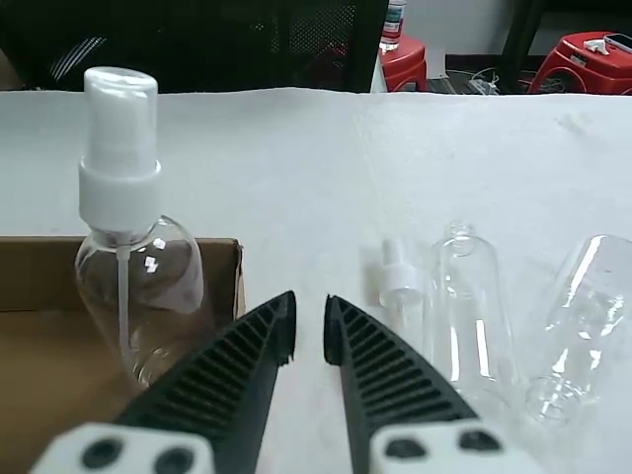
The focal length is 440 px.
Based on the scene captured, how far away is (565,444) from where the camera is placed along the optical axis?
0.668 feet

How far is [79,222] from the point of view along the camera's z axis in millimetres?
287

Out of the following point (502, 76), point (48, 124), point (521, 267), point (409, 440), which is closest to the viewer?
point (409, 440)

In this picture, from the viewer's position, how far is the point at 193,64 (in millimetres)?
557

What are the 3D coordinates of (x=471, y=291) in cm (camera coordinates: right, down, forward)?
(8.7, 3.2, 26.3)

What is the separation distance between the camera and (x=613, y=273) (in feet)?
0.92

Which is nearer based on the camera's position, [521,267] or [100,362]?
[100,362]

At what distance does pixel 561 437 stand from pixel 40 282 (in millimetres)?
262

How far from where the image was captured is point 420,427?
0.251ft

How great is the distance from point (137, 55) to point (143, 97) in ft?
1.66

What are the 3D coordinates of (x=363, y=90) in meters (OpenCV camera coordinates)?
(0.051, -0.193, 0.584)

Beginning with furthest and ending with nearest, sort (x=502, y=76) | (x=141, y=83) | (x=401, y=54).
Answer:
(x=502, y=76), (x=401, y=54), (x=141, y=83)

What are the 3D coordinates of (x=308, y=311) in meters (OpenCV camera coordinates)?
(-0.009, 0.041, 0.247)

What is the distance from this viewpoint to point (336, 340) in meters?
0.12

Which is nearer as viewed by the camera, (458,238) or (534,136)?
(458,238)

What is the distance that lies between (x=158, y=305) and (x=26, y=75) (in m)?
0.58

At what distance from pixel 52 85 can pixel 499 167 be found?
56.3cm

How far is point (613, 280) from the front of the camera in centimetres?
27.5

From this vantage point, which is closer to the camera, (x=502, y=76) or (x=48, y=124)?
(x=48, y=124)

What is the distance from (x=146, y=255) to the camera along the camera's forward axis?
146mm

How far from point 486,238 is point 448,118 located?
151 millimetres

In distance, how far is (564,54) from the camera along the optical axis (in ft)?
4.95

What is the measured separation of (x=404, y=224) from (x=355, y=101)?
0.16 meters
